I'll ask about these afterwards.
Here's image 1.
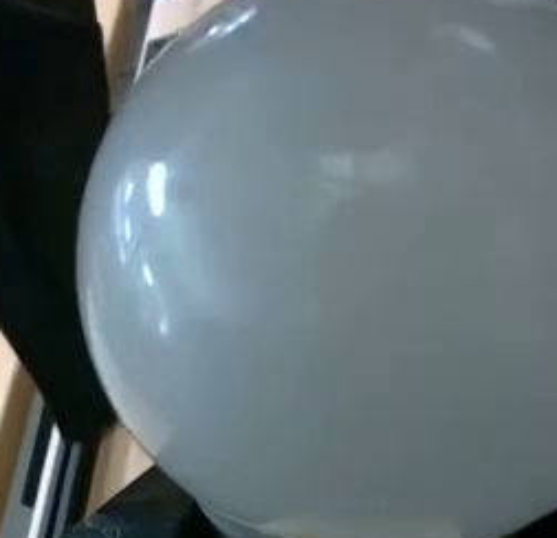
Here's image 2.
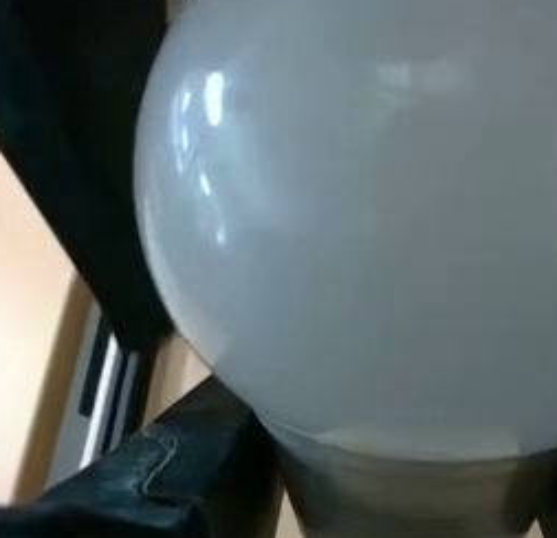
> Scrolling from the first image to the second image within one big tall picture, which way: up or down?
down
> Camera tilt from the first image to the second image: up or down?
down
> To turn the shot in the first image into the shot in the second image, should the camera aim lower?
yes
